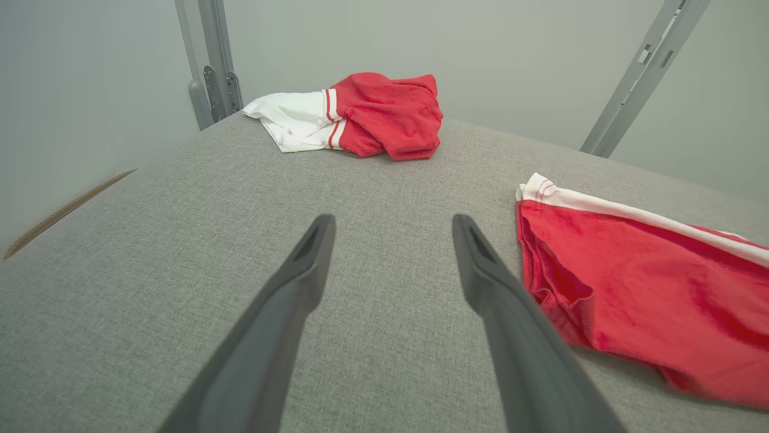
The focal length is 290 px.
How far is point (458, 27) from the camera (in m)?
0.633
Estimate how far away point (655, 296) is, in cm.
19.2
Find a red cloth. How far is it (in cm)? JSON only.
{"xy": [388, 109], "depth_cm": 31.8}
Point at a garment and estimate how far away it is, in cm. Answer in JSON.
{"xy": [647, 284], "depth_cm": 20.0}
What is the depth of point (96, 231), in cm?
21.4
